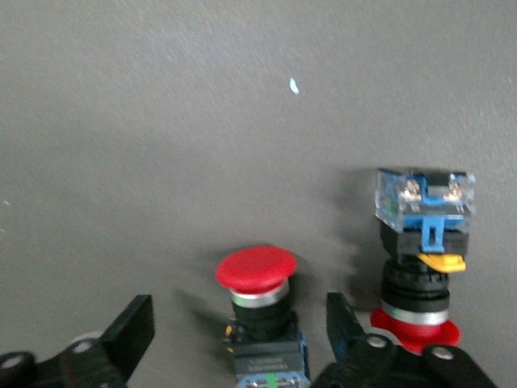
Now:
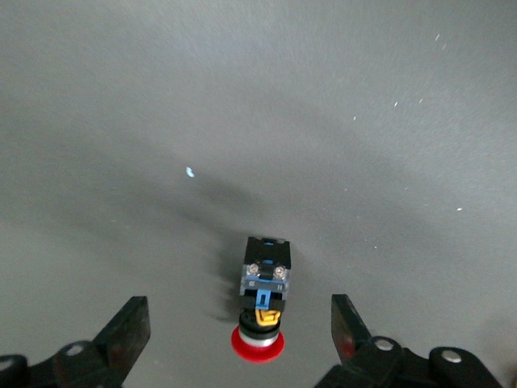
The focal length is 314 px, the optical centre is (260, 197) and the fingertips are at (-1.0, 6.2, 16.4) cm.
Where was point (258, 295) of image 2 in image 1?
[425, 228]
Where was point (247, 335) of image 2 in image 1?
[402, 307]
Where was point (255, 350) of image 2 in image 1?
[418, 333]
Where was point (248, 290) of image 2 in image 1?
[408, 223]
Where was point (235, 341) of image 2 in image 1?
[381, 322]
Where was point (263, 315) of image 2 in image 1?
[439, 259]
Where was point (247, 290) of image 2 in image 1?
[407, 223]
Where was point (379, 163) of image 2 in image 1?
out of view
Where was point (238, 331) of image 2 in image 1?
[382, 307]
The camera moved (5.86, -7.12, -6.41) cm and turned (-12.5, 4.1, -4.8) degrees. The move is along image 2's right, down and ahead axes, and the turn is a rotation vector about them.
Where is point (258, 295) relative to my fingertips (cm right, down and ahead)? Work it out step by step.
Match in image 1: (425, 228)
Lens distortion: small
Corrected for the turn = (425, 228) rotated by (12.5, -4.1, 4.8) degrees = (397, 172)
Parallax in x = 397 - 258 = 139 px
Pixels from centre = 397 - 260 = 137 px
Depth = (focal length * move right - pixels from centre * move ahead) / parallax = (314 * 5.86 - 137 * (-6.41)) / 139 = (1840.04 - (-878.17)) / 139 = 2718.21 / 139 = 19.6 cm
Right of the camera = (x - centre x) * depth / focal length = (258 - 260) * 19.6 / 314 = -0.1 cm
Down from the camera = (y - centre y) * depth / focal length = (295 - 197) * 19.6 / 314 = 6.1 cm
Offset = (right, down, depth) - fingertips = (-0.1, 6.1, 19.6) - (-1.0, 6.2, 16.4) = (0.9, -0.1, 3.2) cm
Would the fingertips close on that exact spot? no
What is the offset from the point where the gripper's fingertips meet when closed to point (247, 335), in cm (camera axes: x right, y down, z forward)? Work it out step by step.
Match in image 1: (402, 307)
Lens distortion: small
Corrected for the turn = (402, 307) rotated by (12.5, -4.1, 4.8) degrees = (363, 242)
Parallax in x = 363 - 247 = 116 px
Pixels from centre = 363 - 260 = 103 px
Depth = (focal length * move right - pixels from centre * move ahead) / parallax = (314 * 5.86 - 103 * (-6.41)) / 116 = (1840.04 - (-660.23)) / 116 = 2500.27 / 116 = 21.6 cm
Right of the camera = (x - centre x) * depth / focal length = (247 - 260) * 21.6 / 314 = -0.9 cm
Down from the camera = (y - centre y) * depth / focal length = (335 - 197) * 21.6 / 314 = 9.5 cm
Offset = (right, down, depth) - fingertips = (-0.9, 9.5, 21.6) - (-1.0, 6.2, 16.4) = (0.1, 3.3, 5.2) cm
Would the fingertips close on that exact spot? no
